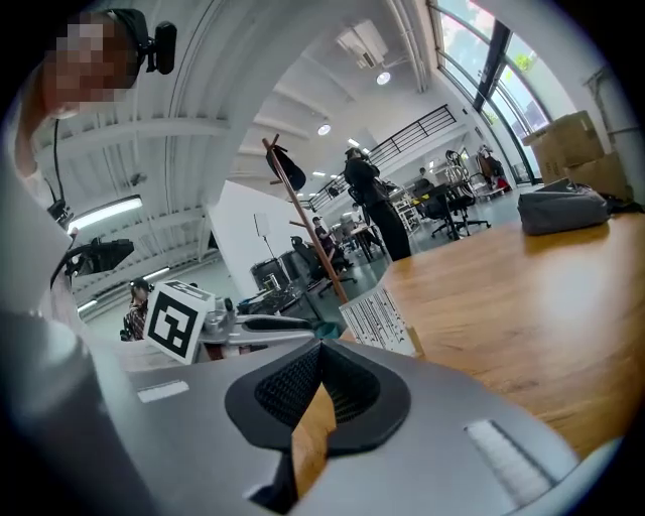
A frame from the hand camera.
how far apart the card stand at (382, 321) and the spot at (414, 155)
Answer in feet. -> 21.3
how far is it the spot at (374, 368) to the spot at (225, 218)
Answer in feet. -> 10.5
Which is nearer in depth, the card stand at (382, 321) or the spot at (323, 331)? -> card stand at (382, 321)
Please report the distance between the lens and the spot at (374, 368). Answer in feet. -> 0.2
For the spot at (414, 155) and the spot at (225, 218), which is farther from the camera? -> spot at (414, 155)
Please report the distance between the lens and the spot at (401, 137). Answer in feet. -> 14.5
Estimate, in the real 3D scene, the distance from the spot at (401, 137) to the spot at (203, 242). Answer in feet. -> 24.5
